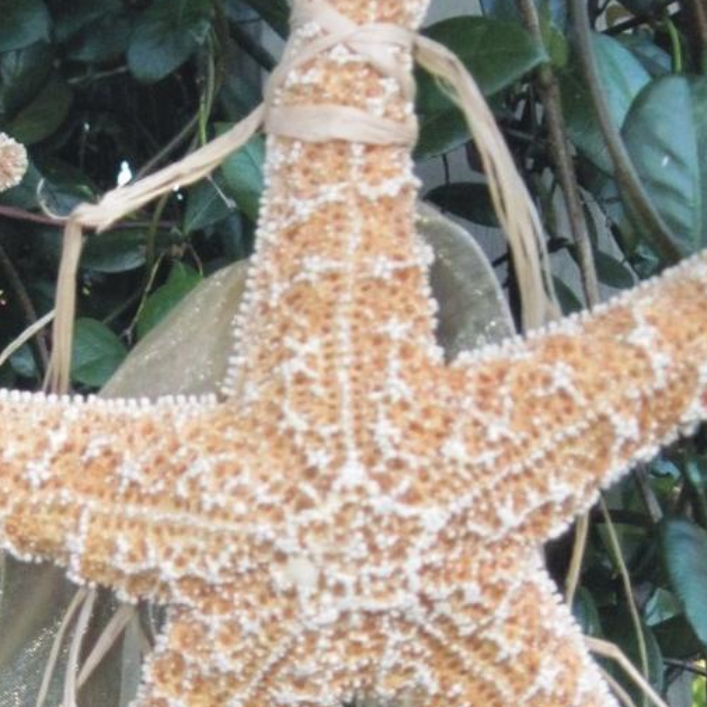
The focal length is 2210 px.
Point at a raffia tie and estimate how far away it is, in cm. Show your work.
Pixel: (354, 46)
Endpoints: (265, 101), (432, 44)
Span in pixels = sqrt((432 - 265)^2 + (101 - 44)^2) = 176 px
True span ≈ 2.7 cm
Depth = focal length * true span / span in pixels = 2210 * 2.7 / 176 = 33.9 cm
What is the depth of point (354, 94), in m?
0.346
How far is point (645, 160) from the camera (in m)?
0.371
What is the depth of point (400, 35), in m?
0.345
